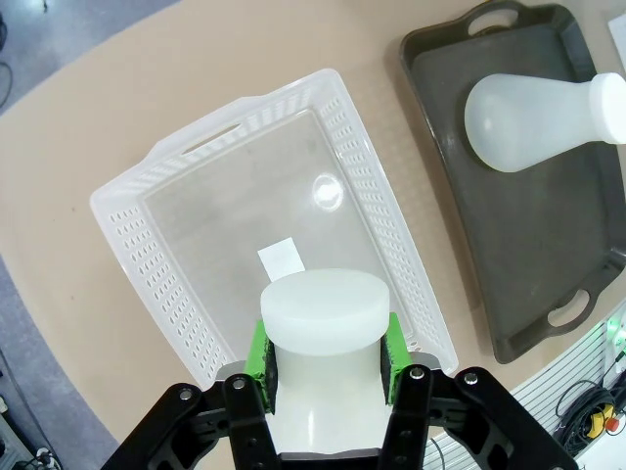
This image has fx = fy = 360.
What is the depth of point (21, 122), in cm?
26.9
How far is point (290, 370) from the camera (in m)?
0.13
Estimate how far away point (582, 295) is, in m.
0.40
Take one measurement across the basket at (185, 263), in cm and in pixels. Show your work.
Actual size ≈ 21.1 cm
Opposite edges: (151, 316), (400, 211)
Size in the image = √((400 - 151)² + (316 - 211)²) = 270 px
